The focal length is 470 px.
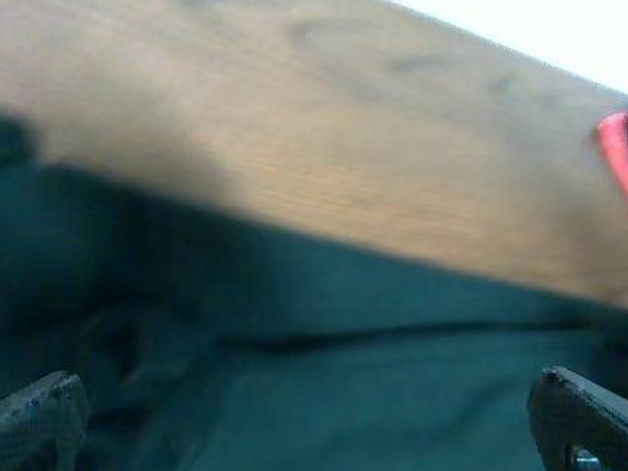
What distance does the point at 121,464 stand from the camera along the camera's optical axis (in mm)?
213

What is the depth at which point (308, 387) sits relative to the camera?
0.888 ft

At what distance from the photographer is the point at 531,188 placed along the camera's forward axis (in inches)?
18.43

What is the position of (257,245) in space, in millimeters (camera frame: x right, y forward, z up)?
(-35, 290, -6)

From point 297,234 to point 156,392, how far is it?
129mm

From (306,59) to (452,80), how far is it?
0.172 m

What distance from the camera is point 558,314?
401 millimetres

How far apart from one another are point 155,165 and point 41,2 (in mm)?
131

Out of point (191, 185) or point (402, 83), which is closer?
point (191, 185)

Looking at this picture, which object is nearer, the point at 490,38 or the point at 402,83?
the point at 402,83

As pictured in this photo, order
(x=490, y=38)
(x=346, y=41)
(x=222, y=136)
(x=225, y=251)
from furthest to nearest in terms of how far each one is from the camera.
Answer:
(x=490, y=38), (x=346, y=41), (x=222, y=136), (x=225, y=251)

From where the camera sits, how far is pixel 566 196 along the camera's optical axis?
0.493 meters

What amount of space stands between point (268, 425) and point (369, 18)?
381mm

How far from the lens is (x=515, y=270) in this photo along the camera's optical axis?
0.408 meters

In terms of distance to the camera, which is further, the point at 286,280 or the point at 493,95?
the point at 493,95

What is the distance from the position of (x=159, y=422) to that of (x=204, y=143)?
17.2 cm

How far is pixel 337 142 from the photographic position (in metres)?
0.369

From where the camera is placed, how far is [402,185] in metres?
0.384

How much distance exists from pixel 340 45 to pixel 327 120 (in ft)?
0.298

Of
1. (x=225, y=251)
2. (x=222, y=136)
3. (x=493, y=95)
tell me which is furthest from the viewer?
(x=493, y=95)

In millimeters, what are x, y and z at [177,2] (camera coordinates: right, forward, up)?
(-103, 349, 175)

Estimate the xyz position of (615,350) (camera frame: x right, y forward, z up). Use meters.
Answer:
(0.266, 0.419, -0.102)

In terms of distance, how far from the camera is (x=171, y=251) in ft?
0.854
